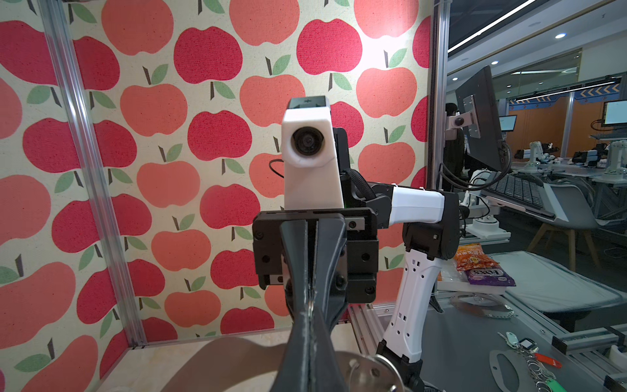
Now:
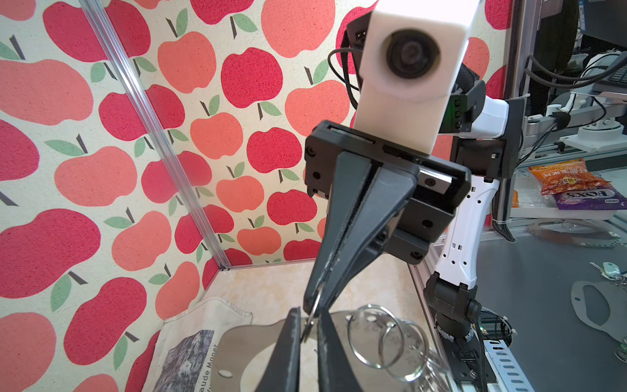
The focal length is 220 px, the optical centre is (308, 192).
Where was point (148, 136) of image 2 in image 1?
[80, 171]
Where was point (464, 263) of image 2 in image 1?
[407, 334]
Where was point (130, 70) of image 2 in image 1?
[81, 101]
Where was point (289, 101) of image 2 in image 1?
[255, 163]
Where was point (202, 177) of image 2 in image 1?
[137, 226]
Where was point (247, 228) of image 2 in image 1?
[181, 291]
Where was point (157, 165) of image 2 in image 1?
[81, 206]
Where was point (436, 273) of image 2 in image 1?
[384, 341]
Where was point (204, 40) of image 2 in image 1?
[179, 94]
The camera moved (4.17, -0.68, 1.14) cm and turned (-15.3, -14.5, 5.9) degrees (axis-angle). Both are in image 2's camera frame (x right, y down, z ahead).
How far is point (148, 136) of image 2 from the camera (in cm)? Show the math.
Same point in image 1: (80, 171)
Lens distortion: small
Without the rotation = (80, 171) rotated by (15.3, 14.5, -5.9) degrees = (163, 137)
Disparity in x = 163 - 148 = 15 px
Pixels from centre = 163 - 308 = -145 px
Depth = (focal length * move right - pixels from centre * move ahead) / disparity = (220 * 4.17 - (-145) * 1.14) / 15 = (917.4 - (-165.3)) / 15 = 1082.7 / 15 = 72.2 cm
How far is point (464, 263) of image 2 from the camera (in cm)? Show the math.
Same point in image 1: (407, 334)
Lens distortion: small, but non-square pixels can throw off triangulation
Depth by eye ≈ 41.7 cm
